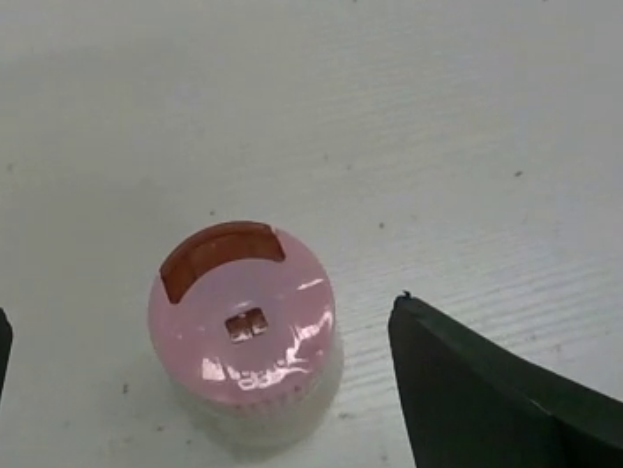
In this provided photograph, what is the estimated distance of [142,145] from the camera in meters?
0.298

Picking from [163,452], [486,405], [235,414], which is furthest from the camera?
[163,452]

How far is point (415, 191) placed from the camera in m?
0.296

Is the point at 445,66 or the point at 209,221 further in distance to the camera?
the point at 445,66

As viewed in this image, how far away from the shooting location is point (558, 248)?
291 mm

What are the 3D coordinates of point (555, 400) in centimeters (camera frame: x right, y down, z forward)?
(3.1, 2.1, 9.3)

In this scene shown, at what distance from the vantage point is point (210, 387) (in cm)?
16.4

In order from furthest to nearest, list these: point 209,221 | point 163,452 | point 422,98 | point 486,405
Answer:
point 422,98
point 209,221
point 163,452
point 486,405

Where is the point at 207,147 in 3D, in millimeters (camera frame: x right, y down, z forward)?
(-45, -37, 299)

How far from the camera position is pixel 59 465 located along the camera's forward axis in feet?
0.838

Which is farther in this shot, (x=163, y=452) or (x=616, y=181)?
(x=616, y=181)

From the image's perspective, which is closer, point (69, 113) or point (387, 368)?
point (387, 368)

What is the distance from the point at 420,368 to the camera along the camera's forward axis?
0.129 metres

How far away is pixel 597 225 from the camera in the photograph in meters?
0.294

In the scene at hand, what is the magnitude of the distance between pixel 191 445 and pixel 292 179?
115mm

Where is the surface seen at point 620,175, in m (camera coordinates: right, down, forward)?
(0.125, -0.024, 0.301)

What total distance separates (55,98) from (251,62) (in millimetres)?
90

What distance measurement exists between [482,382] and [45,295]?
0.723 ft

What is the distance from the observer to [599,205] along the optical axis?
0.297 meters

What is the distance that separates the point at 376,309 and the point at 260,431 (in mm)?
66

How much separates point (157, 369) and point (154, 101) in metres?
0.119

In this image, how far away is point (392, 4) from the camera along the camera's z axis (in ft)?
1.061

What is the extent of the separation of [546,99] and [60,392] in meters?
0.236
